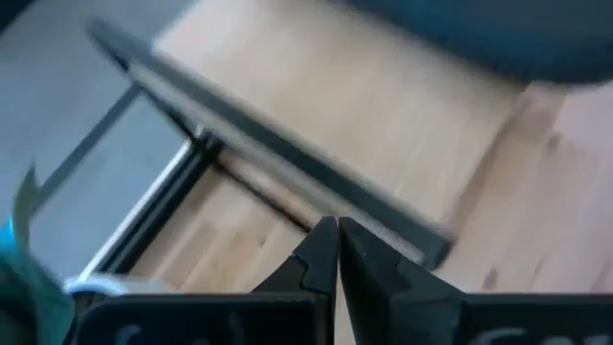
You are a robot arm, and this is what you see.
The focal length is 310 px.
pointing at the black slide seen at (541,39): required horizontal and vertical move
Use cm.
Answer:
9.4 to the right and 6.6 up
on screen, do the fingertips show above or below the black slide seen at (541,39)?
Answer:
below
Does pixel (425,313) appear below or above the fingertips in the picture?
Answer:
below
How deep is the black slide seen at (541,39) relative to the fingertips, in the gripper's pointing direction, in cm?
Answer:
5.5
